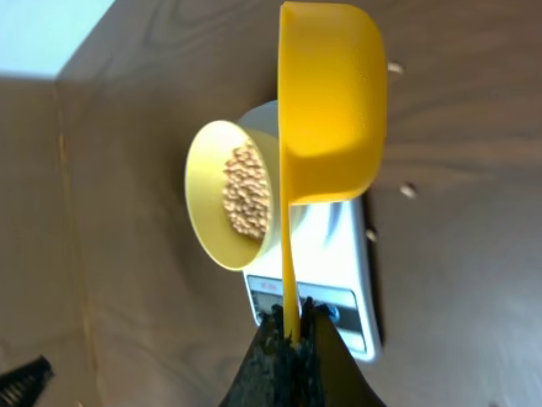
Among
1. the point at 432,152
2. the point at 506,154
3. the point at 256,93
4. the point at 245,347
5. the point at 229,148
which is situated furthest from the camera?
the point at 245,347

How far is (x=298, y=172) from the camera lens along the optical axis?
10.3cm

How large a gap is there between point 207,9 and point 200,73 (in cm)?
7.0

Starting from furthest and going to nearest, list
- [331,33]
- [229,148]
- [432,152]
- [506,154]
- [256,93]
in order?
[256,93] → [229,148] → [432,152] → [506,154] → [331,33]

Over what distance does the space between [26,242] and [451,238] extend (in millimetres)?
940

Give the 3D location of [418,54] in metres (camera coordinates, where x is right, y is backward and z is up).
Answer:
(0.101, -0.268, 0.101)

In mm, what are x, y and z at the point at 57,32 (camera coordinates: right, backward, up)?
(-389, -733, 311)

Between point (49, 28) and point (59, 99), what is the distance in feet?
0.81

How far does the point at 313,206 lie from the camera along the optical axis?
1.002 ft

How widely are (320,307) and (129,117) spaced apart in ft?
1.52

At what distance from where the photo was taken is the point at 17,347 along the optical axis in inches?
35.57

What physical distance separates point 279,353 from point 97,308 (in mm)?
937

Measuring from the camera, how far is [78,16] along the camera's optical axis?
0.68 metres

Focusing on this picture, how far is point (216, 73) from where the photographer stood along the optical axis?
1.471 ft

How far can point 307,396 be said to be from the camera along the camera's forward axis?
0.06m

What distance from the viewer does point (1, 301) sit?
2.911ft

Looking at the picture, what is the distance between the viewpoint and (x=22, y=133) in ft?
3.01

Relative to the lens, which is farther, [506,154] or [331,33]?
[506,154]

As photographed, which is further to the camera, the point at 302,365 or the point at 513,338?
the point at 513,338

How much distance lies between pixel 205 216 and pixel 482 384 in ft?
0.82

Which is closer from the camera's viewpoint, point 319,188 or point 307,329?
point 307,329

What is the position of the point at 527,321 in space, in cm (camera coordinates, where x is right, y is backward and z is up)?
(15.6, -23.6, -7.1)

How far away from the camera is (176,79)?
1.697 ft
